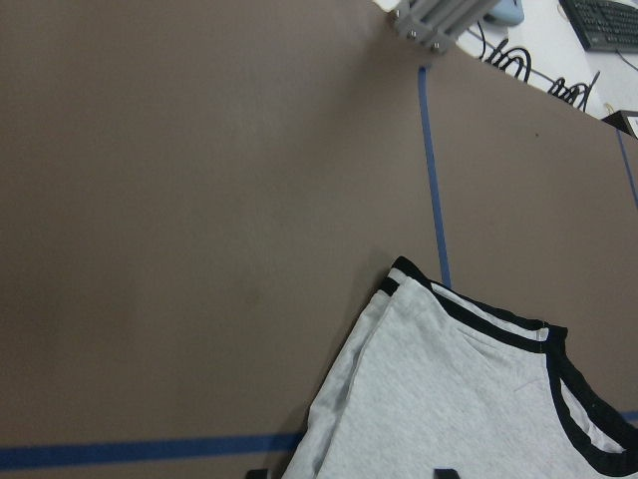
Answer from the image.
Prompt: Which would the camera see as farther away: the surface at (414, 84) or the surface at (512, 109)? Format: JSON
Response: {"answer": "surface at (512, 109)"}

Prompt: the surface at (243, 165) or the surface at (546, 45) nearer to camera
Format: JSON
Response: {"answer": "surface at (243, 165)"}

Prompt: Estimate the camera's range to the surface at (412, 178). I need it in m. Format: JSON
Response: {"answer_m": 0.41}

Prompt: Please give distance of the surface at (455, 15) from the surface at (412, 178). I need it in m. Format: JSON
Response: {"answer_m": 0.17}

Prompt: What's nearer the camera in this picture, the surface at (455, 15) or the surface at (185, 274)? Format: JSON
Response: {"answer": "surface at (185, 274)"}

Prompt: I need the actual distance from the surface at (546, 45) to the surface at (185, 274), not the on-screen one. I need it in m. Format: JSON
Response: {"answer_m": 0.91}

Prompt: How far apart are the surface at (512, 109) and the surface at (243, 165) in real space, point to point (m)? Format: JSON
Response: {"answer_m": 0.37}

